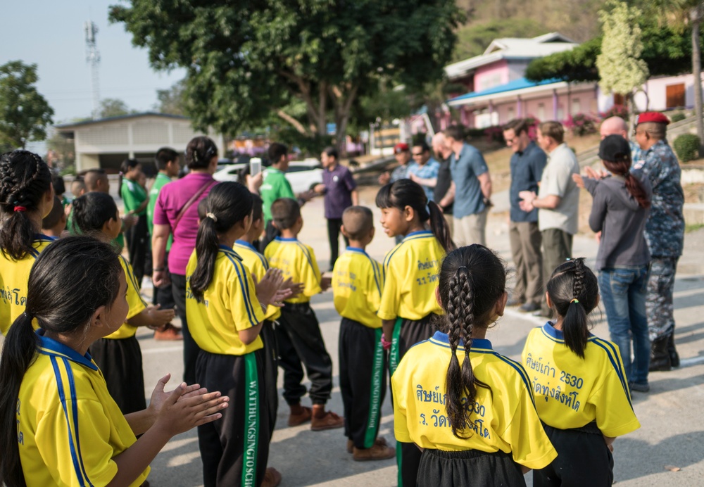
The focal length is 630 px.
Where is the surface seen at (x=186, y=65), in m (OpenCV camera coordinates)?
(-6.13, -6.62, 23.50)

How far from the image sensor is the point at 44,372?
5.89 feet

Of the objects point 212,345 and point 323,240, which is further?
point 323,240

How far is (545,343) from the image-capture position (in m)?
2.92

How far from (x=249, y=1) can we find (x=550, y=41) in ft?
91.6

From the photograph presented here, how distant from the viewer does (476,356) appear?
7.25 feet

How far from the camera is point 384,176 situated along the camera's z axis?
7.98m

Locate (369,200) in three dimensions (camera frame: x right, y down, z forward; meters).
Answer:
(0.62, -1.49, 21.80)

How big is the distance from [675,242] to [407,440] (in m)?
3.65

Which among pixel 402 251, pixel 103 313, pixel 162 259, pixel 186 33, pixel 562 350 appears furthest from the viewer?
pixel 186 33

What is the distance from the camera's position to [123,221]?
548 cm

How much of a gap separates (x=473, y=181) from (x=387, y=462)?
4.44 m

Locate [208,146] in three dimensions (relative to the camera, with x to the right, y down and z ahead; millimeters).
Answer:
(-1155, -780, 5102)

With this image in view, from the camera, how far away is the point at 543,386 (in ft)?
9.41

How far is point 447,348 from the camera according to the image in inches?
88.6

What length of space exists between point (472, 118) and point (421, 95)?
48.3 ft

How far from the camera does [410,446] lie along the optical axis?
10.1 ft

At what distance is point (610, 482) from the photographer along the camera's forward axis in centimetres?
278

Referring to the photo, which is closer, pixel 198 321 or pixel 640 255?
pixel 198 321

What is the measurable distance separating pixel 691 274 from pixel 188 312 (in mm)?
7550

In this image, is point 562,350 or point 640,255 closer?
point 562,350

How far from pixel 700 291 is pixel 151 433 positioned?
7.39 meters

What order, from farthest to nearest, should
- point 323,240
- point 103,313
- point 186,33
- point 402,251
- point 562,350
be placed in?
point 186,33, point 323,240, point 402,251, point 562,350, point 103,313
